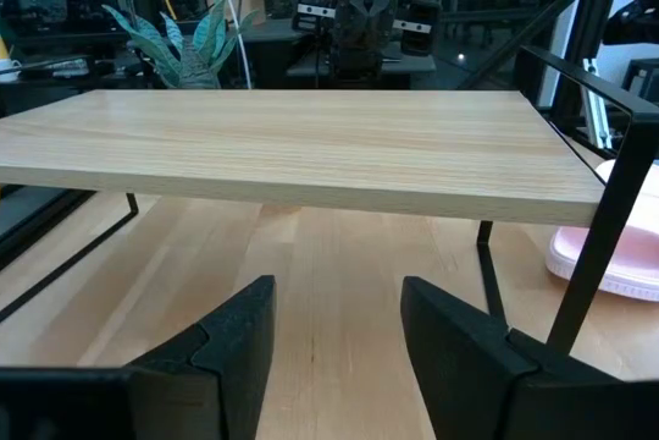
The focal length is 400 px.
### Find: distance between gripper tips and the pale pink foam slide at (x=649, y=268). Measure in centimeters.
34.2cm

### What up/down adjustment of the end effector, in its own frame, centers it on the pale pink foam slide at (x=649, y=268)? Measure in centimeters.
down 8.7cm

